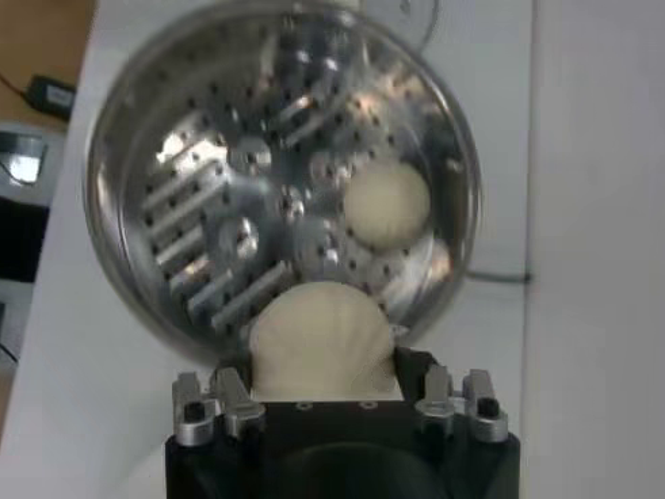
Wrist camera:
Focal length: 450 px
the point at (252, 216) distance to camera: 390mm
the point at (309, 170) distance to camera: 405mm
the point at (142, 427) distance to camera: 477mm
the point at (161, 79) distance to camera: 370mm
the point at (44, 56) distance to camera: 1242mm
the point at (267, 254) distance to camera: 388mm
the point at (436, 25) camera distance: 622mm
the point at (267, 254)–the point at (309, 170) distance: 86mm
